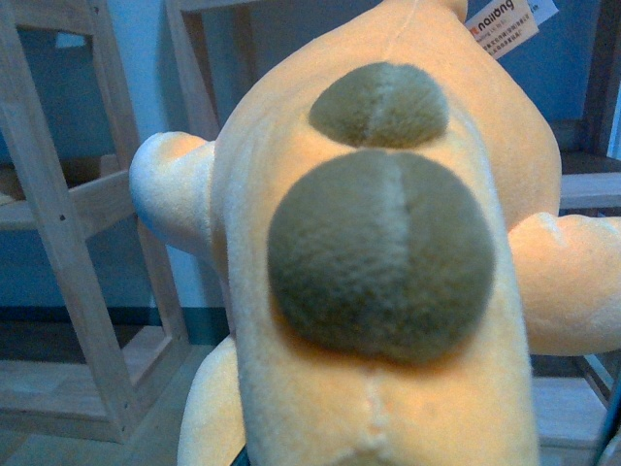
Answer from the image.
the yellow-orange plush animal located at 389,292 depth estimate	4.8 cm
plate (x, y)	No plate visible
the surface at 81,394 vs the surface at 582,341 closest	The surface at 582,341
